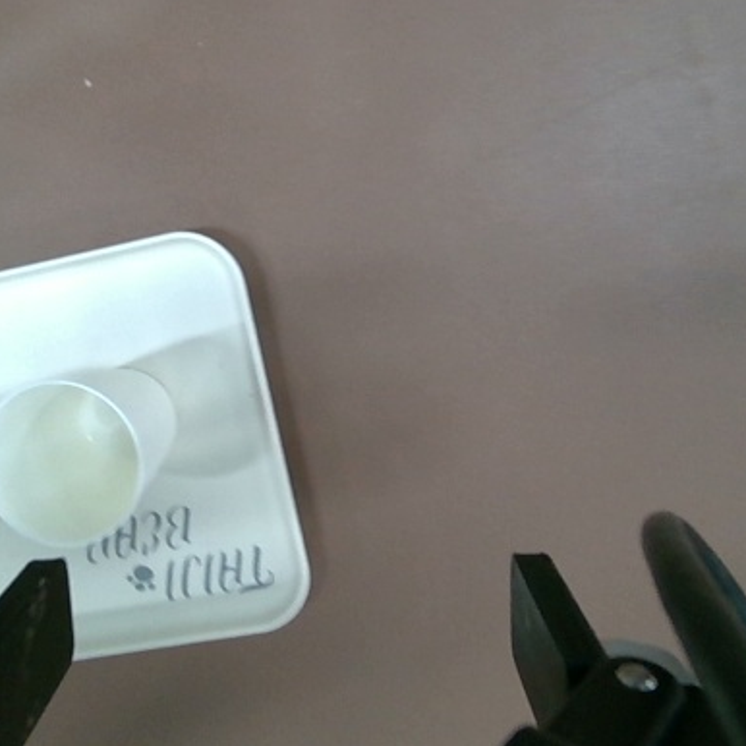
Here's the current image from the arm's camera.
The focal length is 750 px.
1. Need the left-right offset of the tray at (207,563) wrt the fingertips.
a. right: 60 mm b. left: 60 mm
b
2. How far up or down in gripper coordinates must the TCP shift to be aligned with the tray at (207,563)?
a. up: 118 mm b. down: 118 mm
b
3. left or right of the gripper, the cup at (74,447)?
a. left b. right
a
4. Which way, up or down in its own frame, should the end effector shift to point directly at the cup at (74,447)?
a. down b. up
a
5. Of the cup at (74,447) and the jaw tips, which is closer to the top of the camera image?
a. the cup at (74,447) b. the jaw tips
a
